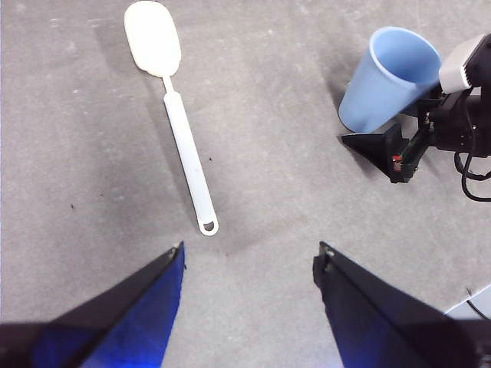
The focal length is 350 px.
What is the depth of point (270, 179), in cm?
39.6
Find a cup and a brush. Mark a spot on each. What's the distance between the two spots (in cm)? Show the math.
Cup: at (383, 84), depth ~ 36.2 cm
Brush: at (182, 138), depth ~ 37.8 cm
Difference in the image plane ~ 21.8 cm
Depth difference = 37.8 - 36.2 = 1.6 cm
Straight-line distance = sqrt(difference in the image plane**2 + depth difference**2) = sqrt(21.8**2 + 1.6**2) = 21.9 cm
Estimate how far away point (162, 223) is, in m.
0.352
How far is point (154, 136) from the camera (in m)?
0.389
